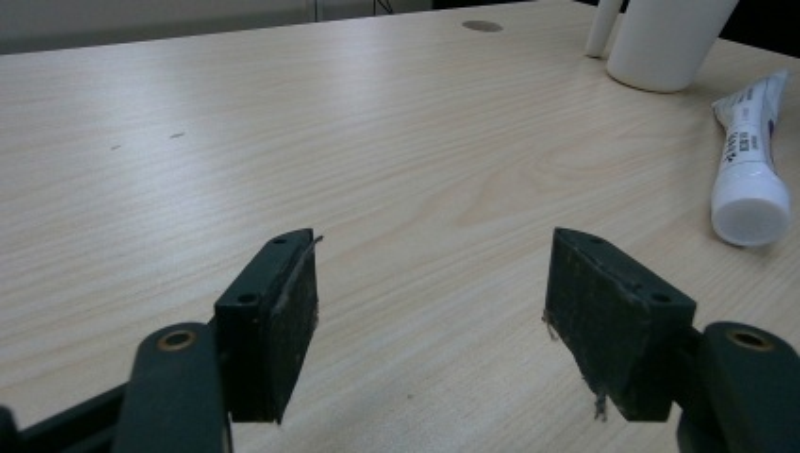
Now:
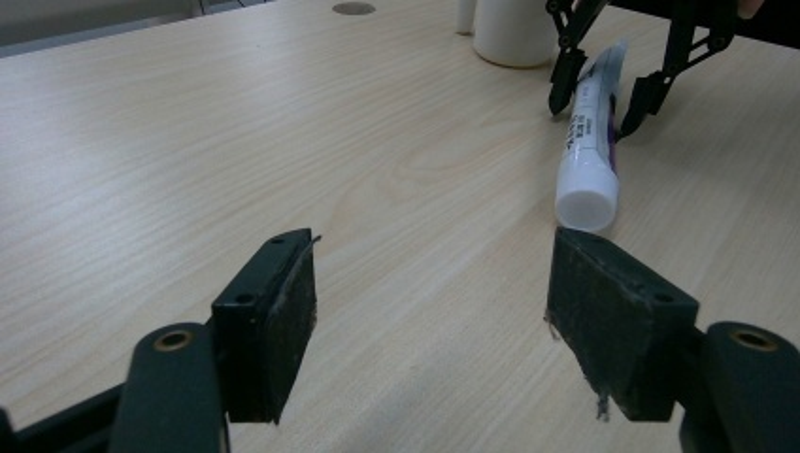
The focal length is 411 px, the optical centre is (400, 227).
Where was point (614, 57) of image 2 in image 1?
[773, 85]
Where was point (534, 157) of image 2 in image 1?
[679, 172]
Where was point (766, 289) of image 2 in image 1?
out of view
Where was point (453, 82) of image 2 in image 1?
[586, 97]
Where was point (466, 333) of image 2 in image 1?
hidden
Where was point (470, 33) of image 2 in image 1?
[601, 56]
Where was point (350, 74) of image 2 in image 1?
[483, 82]
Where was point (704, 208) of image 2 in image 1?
out of view
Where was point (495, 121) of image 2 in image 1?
[633, 136]
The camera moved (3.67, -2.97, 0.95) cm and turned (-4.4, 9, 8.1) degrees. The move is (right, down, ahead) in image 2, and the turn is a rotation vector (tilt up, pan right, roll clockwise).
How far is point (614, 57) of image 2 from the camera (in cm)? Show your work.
Match in image 1: (773, 85)
Lens distortion: small
Without the rotation = (773, 85) rotated by (4.4, -9, -8.1) degrees = (656, 24)
Disparity in x = 656 - 614 = 42 px
Pixels from centre = 656 - 400 = 256 px
Depth = (focal length * move right - pixels from centre * move ahead) / disparity = (411 * 3.67 - 256 * 0.95) / 42 = (1508.37 - 243.2) / 42 = 1265.17 / 42 = 30.1 cm
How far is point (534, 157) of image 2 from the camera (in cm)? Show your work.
Match in image 1: (679, 172)
Lens distortion: small
Without the rotation = (679, 172) rotated by (4.4, -9, -8.1) degrees = (585, 114)
Disparity in x = 585 - 534 = 51 px
Pixels from centre = 585 - 400 = 185 px
Depth = (focal length * move right - pixels from centre * move ahead) / disparity = (411 * 3.67 - 185 * 0.95) / 51 = (1508.37 - 175.75) / 51 = 1332.62 / 51 = 26.1 cm
